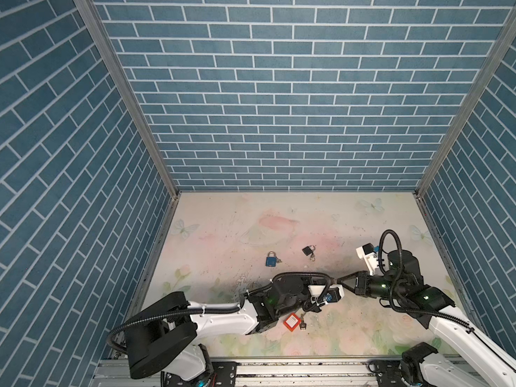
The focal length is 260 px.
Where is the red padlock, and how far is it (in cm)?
(292, 322), 83.9 cm
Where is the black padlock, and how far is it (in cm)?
(307, 250), 102.3 cm
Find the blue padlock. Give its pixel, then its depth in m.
(270, 260), 0.992 m
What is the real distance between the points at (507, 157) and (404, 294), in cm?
56.0
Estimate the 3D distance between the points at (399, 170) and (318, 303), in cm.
81.9
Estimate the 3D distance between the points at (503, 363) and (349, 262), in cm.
56.8
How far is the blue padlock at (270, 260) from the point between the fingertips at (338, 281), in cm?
31.3
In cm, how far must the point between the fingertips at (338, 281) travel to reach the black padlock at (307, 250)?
27.4
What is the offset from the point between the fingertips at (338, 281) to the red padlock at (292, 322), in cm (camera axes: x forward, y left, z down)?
7.5, 13.4, 15.2
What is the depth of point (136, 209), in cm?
96.1
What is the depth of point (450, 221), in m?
1.062
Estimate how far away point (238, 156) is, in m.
1.116
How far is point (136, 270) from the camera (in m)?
0.968
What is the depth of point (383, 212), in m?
1.166
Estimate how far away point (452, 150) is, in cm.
105.1
